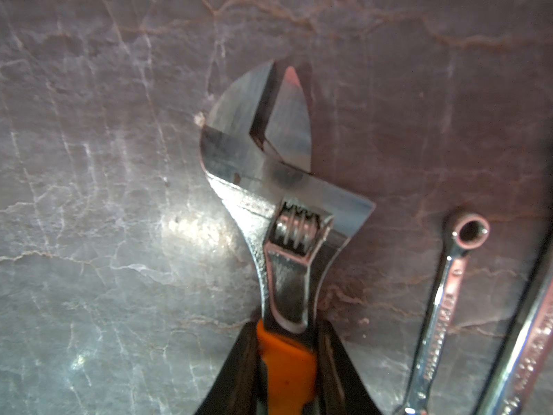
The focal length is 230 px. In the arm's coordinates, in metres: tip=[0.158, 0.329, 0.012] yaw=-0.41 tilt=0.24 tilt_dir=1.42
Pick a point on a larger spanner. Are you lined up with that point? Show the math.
Larger spanner: at (550, 287)
Going straight down, the gripper lands at: (287, 338)
Gap right in the image ~ 0.098 m
Gap up in the image ~ 0.024 m
Image right, in the arm's axes = (cos(yaw), sin(yaw)) = (cos(-0.41), sin(-0.41)) = (0.917, -0.399)
Image up, in the arm's axes = (-sin(yaw), cos(yaw)) = (0.399, 0.917)
Move = gap right * image right + gap up * image up = 0.098 * (0.917, -0.399) + 0.024 * (0.399, 0.917) = (0.099, -0.017) m
Goal = tip + move = (0.158, 0.329) + (0.099, -0.017) = (0.257, 0.312) m
Distance to move = sqrt(0.099**2 + (-0.017)**2) = 0.100 m
Lined up (within 0.02 m)? 0.100 >= 0.02, so no
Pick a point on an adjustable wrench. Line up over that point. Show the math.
Adjustable wrench: at (273, 172)
Going straight down, the gripper lands at: (287, 338)
Gap right in the image ~ -0.006 m
Gap up in the image ~ 0.063 m
Image right, in the arm's axes = (cos(yaw), sin(yaw)) = (cos(-0.41), sin(-0.41)) = (0.917, -0.399)
Image up, in the arm's axes = (-sin(yaw), cos(yaw)) = (0.399, 0.917)
Move = gap right * image right + gap up * image up = -0.006 * (0.917, -0.399) + 0.063 * (0.399, 0.917) = (0.020, 0.060) m
Goal = tip + move = (0.158, 0.329) + (0.020, 0.060) = (0.178, 0.389) m
Distance to move = sqrt(0.020**2 + 0.060**2) = 0.063 m
Already lined up (within 0.02 m)? 0.063 >= 0.02, so no
